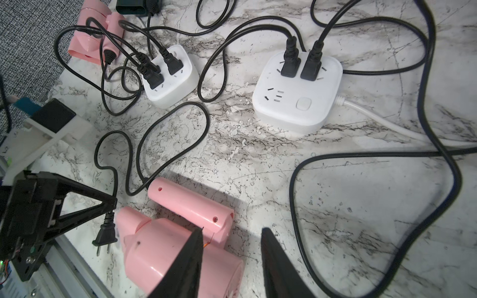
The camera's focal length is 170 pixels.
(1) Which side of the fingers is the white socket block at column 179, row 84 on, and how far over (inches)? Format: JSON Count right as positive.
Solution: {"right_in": -3.6}
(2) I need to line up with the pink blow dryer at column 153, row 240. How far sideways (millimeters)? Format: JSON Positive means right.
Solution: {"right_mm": -87}
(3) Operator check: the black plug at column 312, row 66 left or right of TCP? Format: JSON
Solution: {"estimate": "right"}
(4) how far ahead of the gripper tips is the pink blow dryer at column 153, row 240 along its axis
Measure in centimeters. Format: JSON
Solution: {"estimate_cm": 5.6}
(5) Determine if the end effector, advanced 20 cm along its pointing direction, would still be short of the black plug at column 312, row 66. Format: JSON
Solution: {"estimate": false}
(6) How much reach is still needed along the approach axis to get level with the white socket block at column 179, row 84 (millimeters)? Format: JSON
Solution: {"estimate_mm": 233}
